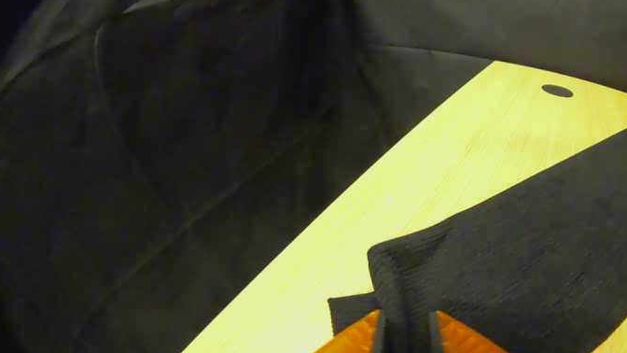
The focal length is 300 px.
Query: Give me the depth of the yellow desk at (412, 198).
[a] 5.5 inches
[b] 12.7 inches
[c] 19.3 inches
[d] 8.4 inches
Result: d
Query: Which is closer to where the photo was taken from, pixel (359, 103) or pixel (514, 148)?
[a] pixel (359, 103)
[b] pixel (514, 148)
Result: b
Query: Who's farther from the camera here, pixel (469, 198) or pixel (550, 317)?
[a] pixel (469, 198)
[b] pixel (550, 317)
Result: a
